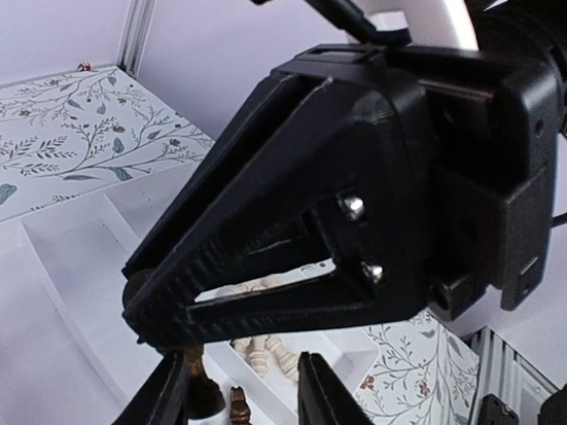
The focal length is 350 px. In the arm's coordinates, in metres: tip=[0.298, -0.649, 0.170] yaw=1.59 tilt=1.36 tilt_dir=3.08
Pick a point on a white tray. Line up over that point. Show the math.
White tray: at (32, 285)
Going straight down, the gripper lands: below the picture
Gap right in the picture ≈ -0.115 m
Gap up in the picture ≈ 0.095 m
Picture right, in the arm's axes = (cos(yaw), sin(yaw)) = (cos(1.59), sin(1.59)) = (-0.019, 1.000)
Picture up, in the arm's axes = (-sin(yaw), cos(yaw)) = (-1.000, -0.019)
Move = gap right × picture right + gap up × picture up = -0.115 × (-0.019, 1.000) + 0.095 × (-1.000, -0.019) = (-0.093, -0.117) m
New position = tip + move = (0.298, -0.649) + (-0.093, -0.117) = (0.205, -0.766) m
Length of the move = √((-0.093)² + (-0.117)²) = 0.149 m
Already lined up (within 0.02 m)? 0.149 ≥ 0.02, so no
